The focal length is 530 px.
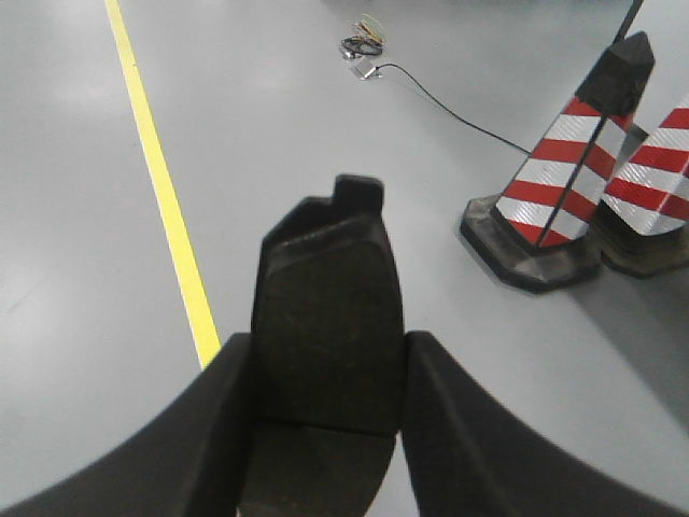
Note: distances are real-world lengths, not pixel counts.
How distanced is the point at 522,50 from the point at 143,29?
6.174ft

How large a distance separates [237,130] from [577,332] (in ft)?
4.193

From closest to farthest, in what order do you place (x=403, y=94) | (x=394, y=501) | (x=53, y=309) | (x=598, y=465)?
(x=394, y=501)
(x=598, y=465)
(x=53, y=309)
(x=403, y=94)

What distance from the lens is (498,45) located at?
279.1 centimetres

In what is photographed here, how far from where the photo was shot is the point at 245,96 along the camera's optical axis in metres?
2.085

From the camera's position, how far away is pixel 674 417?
130.7cm

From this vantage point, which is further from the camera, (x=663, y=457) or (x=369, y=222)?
(x=663, y=457)

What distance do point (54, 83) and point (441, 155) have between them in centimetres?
145.3

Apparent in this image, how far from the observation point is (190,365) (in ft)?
3.954

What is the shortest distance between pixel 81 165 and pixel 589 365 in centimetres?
157.0

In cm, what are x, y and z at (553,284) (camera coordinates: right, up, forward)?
(64.0, -14.3, 152.8)

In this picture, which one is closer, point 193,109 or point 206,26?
point 193,109

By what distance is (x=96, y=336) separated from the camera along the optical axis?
1.229 meters

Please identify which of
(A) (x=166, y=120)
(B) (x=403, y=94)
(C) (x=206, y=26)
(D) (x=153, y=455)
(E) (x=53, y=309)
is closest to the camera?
(D) (x=153, y=455)

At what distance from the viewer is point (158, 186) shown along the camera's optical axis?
163.5 centimetres

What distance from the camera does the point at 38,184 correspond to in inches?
61.69

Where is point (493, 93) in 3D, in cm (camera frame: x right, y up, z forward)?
(73.7, 64.2, 240.8)

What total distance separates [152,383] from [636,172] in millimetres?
1503

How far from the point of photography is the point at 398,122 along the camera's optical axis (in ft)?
6.948

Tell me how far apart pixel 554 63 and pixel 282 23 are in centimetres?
139.1

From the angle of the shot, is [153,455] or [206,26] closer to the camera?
[153,455]

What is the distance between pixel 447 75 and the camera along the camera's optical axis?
8.093 ft

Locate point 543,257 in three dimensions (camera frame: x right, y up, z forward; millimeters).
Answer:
(621, -67, 1556)
